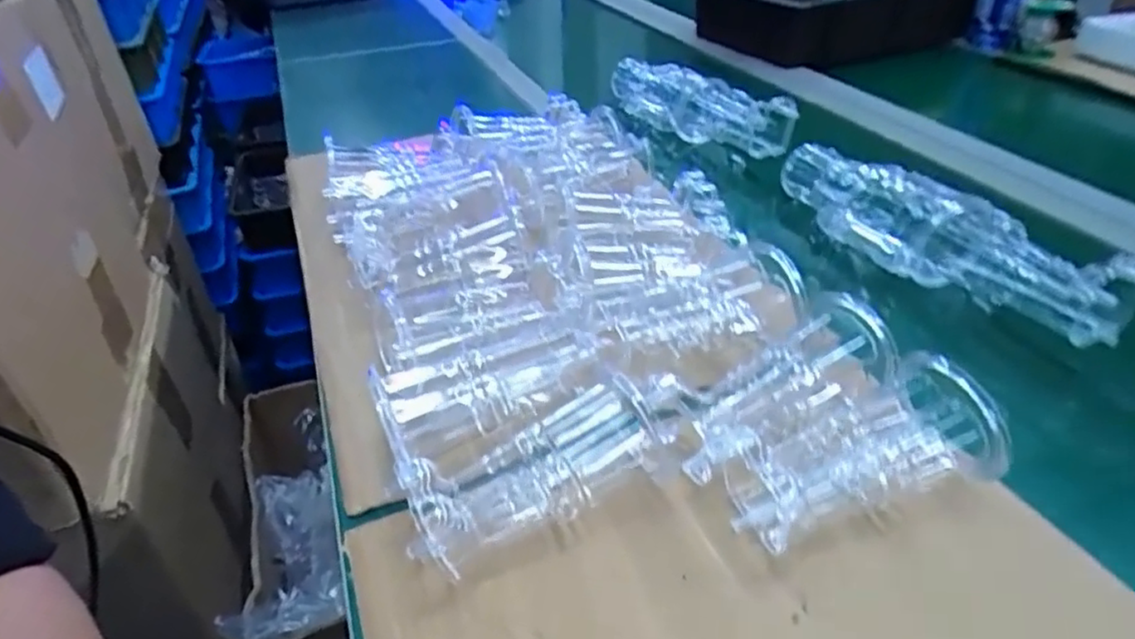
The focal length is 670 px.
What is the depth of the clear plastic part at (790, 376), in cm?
36.5
